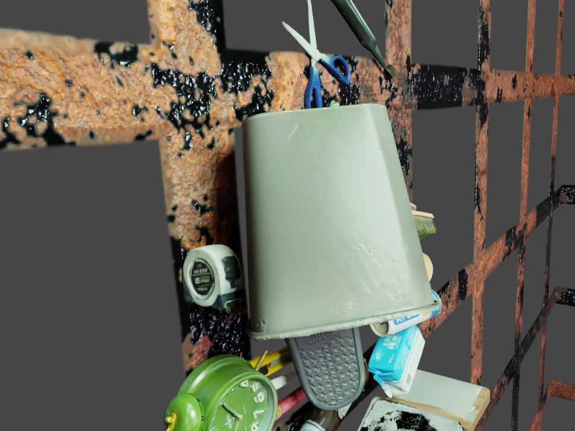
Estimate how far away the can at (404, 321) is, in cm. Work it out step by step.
Opposite edges: (374, 334), (440, 299)
Physical span: about 13.0 cm
Apparent span = sqrt((440 - 374)^2 + (334 - 299)^2) = 75 px
Focal length: about 550 px
Depth = focal length * physical span / apparent span = 550 * 13.0 / 75 = 95.3 cm
